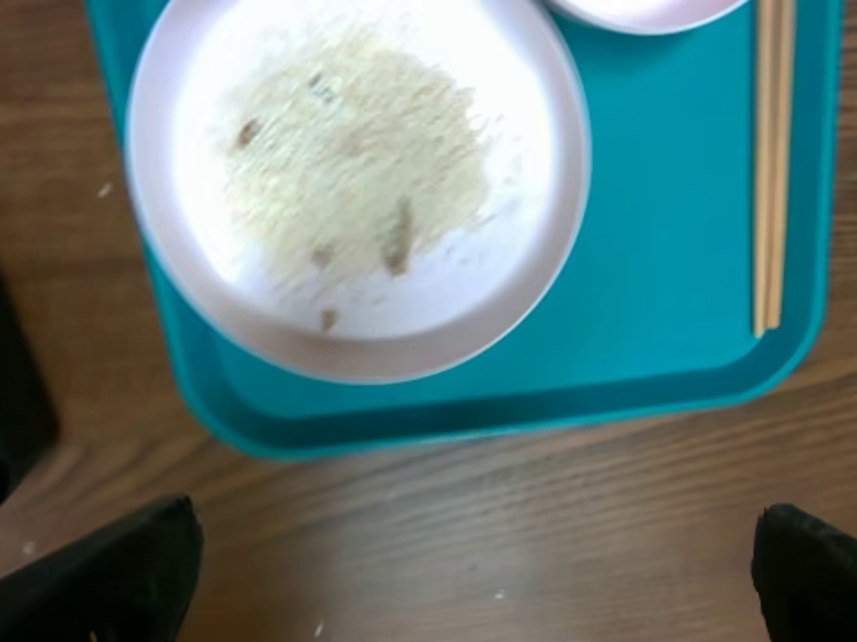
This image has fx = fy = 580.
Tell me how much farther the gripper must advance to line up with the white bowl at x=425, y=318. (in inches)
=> About 6.9 inches along the axis.
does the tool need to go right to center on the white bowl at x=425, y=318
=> No.
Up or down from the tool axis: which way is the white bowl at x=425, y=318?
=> Go down.
